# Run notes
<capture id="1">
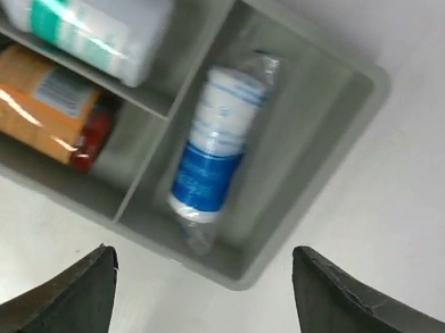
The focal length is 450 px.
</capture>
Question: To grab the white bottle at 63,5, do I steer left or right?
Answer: Left.

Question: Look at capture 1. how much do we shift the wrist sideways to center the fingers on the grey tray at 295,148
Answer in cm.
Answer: Right 5.2 cm.

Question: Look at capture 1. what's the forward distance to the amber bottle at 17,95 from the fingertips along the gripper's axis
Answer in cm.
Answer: 9.1 cm.

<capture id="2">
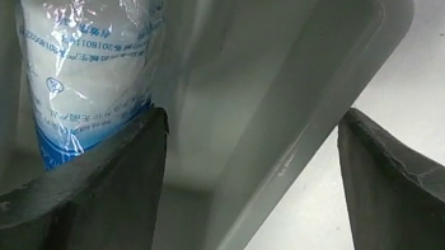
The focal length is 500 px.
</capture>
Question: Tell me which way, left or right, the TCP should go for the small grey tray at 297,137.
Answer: Right.

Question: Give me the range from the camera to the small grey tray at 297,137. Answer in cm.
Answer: 12.8 cm.

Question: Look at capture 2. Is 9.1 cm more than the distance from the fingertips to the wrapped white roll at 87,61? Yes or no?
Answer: Yes.

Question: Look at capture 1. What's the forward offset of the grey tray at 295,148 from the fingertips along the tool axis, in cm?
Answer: 10.8 cm.

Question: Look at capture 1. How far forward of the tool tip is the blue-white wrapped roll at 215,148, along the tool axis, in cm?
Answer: 8.4 cm.

